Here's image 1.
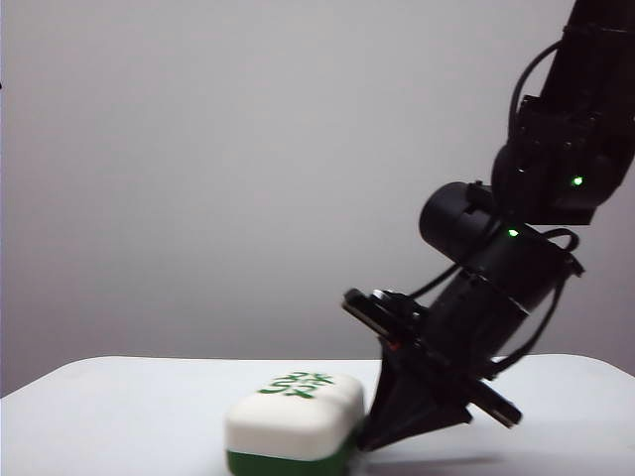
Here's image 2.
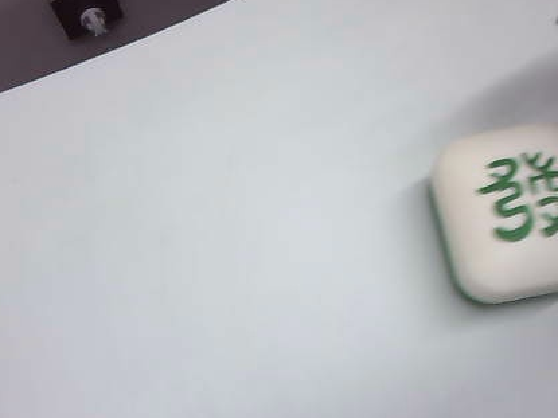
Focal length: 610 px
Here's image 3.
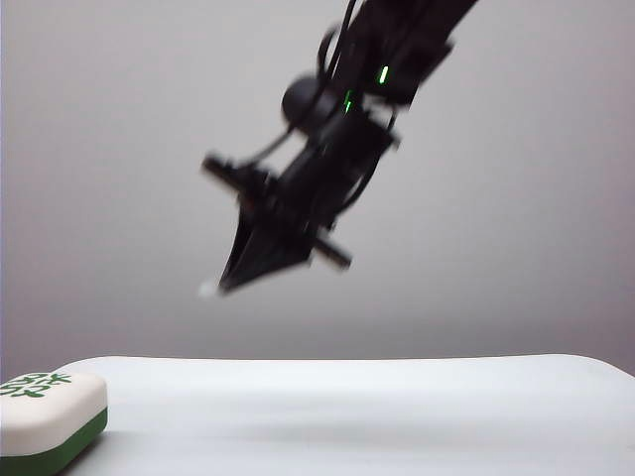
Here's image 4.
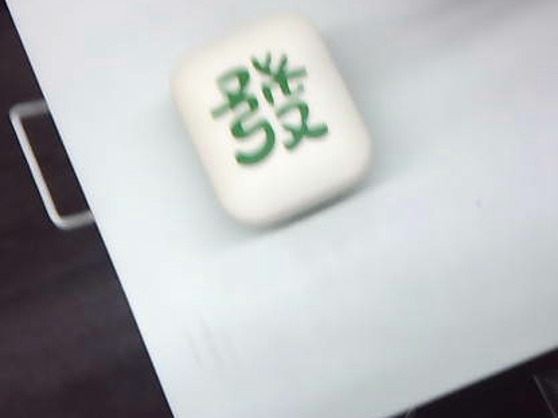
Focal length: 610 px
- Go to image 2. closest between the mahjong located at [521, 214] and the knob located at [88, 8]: the mahjong
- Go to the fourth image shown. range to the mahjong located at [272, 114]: 305 millimeters
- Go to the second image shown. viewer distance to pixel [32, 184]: 429 millimeters
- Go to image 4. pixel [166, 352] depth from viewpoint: 354 millimeters
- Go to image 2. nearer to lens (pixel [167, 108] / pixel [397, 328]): pixel [397, 328]
